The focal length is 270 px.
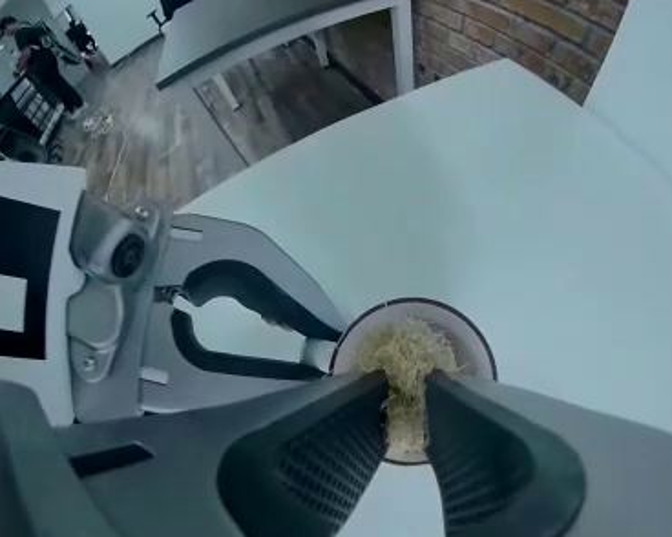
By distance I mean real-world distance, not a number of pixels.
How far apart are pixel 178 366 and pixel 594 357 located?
0.288 meters

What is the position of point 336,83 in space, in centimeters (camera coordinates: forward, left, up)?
(156.9, 4.8, 118.7)

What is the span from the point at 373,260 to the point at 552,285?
0.167m

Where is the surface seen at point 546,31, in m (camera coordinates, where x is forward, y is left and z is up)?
(0.333, -0.409, 0.496)

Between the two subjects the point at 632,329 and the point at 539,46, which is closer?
the point at 632,329

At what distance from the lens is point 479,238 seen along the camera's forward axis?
23.0 centimetres

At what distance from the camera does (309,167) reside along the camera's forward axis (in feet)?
1.035

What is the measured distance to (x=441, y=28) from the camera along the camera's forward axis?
61.1 centimetres

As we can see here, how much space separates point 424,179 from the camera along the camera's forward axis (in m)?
0.267

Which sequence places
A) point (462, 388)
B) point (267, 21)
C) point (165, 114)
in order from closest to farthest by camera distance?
point (462, 388), point (267, 21), point (165, 114)

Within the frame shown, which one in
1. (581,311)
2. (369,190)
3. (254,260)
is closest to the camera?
(254,260)

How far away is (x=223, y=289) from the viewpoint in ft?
0.536

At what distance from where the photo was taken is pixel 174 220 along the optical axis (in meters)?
0.138

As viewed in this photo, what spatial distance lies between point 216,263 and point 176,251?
21 millimetres

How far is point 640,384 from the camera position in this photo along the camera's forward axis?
0.138 meters

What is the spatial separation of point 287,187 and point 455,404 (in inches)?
11.23

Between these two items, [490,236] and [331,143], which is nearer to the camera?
[490,236]

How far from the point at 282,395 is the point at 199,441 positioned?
3.5 cm

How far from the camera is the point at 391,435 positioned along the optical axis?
4.40 inches

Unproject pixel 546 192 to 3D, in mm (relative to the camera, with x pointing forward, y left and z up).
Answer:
(221, -215, 76)

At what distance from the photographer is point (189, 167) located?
1.659m

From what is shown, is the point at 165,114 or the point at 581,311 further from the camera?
the point at 165,114

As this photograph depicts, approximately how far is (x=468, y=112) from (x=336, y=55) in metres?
1.695
